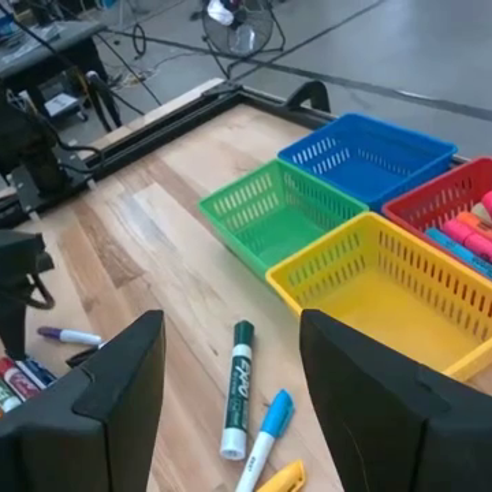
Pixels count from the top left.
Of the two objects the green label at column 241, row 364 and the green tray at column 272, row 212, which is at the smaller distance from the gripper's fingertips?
The green label.
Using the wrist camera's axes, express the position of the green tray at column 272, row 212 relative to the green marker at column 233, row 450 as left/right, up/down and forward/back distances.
Right by 68 millimetres, then up by 185 millimetres, then forward by 211 millimetres.
